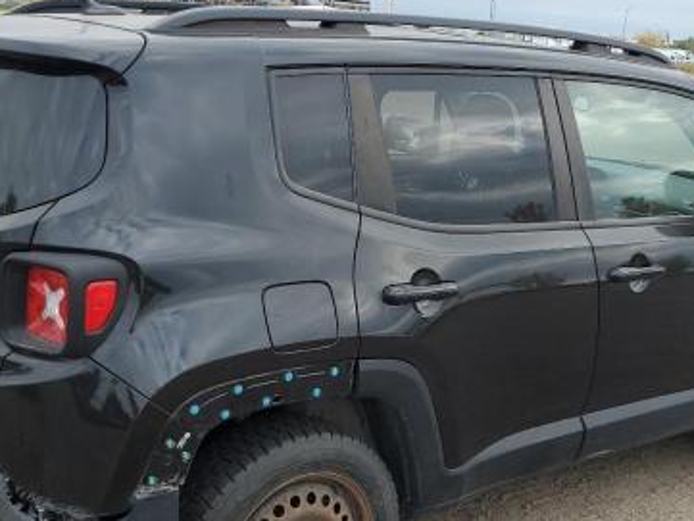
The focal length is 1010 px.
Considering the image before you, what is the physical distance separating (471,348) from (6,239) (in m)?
1.35

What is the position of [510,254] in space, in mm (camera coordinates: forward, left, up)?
(3107, -505, 17)

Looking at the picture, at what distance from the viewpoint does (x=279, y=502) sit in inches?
108

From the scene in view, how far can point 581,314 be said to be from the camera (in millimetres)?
3297

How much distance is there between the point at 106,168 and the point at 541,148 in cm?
150

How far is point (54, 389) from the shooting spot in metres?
2.41

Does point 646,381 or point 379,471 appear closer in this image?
point 379,471

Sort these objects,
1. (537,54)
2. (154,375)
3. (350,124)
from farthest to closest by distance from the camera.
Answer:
1. (537,54)
2. (350,124)
3. (154,375)

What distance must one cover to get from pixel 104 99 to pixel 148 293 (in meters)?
0.50

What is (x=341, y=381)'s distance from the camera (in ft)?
9.00

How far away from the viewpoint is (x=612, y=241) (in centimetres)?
340

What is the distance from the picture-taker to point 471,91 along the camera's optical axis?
3.21m

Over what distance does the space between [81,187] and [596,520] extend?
2.49 metres

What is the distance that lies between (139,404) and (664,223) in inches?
82.1

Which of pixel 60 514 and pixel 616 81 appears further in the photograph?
pixel 616 81

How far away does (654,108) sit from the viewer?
12.5 feet

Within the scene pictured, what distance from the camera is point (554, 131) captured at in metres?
3.37

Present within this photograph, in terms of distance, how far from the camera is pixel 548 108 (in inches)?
133

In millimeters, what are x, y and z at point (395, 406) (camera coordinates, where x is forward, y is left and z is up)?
(2892, -139, -423)

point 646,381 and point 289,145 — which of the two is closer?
point 289,145

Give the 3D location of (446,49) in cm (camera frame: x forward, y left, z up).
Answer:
(319, -31, 66)

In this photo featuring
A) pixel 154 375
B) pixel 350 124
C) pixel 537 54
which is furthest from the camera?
pixel 537 54

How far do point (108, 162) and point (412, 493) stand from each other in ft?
4.47
